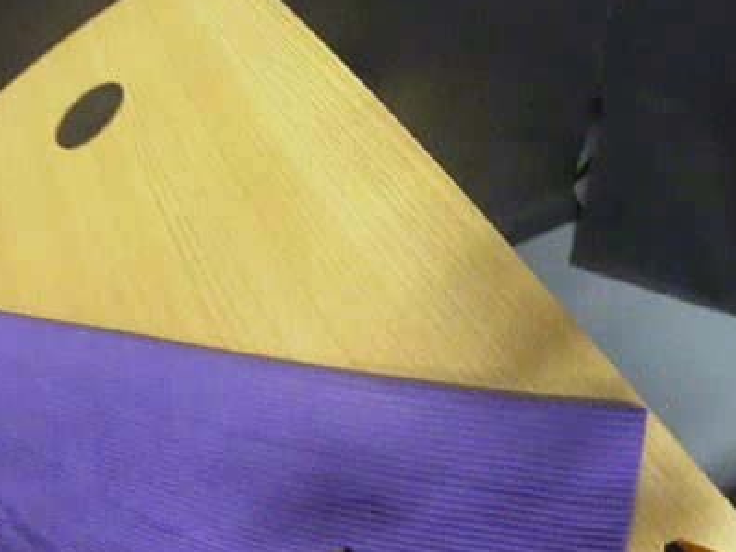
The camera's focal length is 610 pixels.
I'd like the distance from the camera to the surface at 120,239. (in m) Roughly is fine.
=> The surface at 120,239 sits about 0.29 m away.
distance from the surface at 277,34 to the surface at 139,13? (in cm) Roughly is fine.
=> About 16 cm, straight-line.
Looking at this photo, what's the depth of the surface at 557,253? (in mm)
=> Around 1019 mm.
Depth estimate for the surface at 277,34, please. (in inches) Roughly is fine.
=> That's 13 in.
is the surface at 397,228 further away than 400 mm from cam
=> No
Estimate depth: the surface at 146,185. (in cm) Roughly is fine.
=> 31 cm or so.
